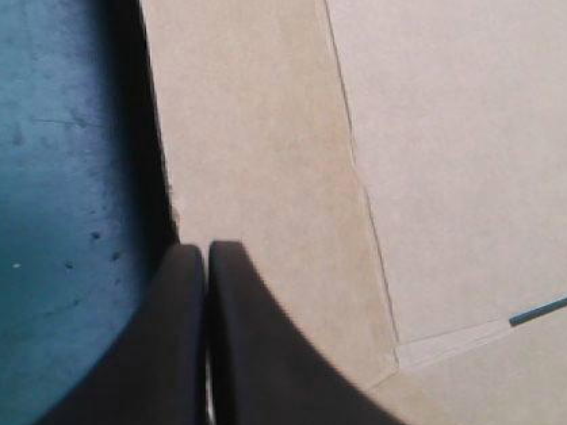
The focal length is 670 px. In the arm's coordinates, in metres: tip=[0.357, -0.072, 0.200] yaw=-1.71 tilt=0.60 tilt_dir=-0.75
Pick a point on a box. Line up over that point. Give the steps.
Box: at (422, 69)
Where the gripper would land: (75, 247)
Offset right in the picture ~ 0.154 m
Offset up in the picture ~ 0.071 m
Picture right, in the arm's axes = (cos(yaw), sin(yaw)) = (cos(-1.71), sin(-1.71)) = (-0.139, -0.990)
Picture up, in the arm's axes = (-sin(yaw), cos(yaw)) = (0.990, -0.139)
Move = offset right * picture right + offset up * picture up = 0.154 * (-0.139, -0.990) + 0.071 * (0.990, -0.139) = (0.049, -0.162) m
Target = tip + move = (0.357, -0.072) + (0.049, -0.162) = (0.406, -0.234) m
Length of the move = sqrt(0.049**2 + (-0.162)**2) = 0.169 m
Lined up already (within 0.02 m)? 0.169 >= 0.02, so no
